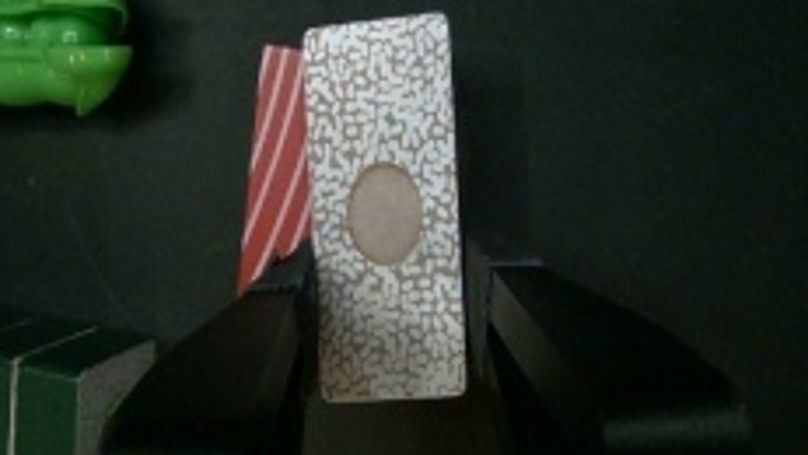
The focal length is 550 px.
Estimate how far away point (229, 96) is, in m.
0.187
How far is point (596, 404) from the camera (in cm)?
7.4
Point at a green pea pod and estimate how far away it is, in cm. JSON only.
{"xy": [19, 36], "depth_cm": 17.3}
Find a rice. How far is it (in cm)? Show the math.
Pixel: (386, 204)
Endpoints: (311, 213), (455, 205)
Span in the image = sqrt((455 - 311)**2 + (213 - 205)**2) = 144 px
True span ~ 3.4 cm
Depth = focal length * true span / span in the image = 550 * 3.4 / 144 = 13.0 cm
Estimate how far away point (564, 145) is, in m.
0.172
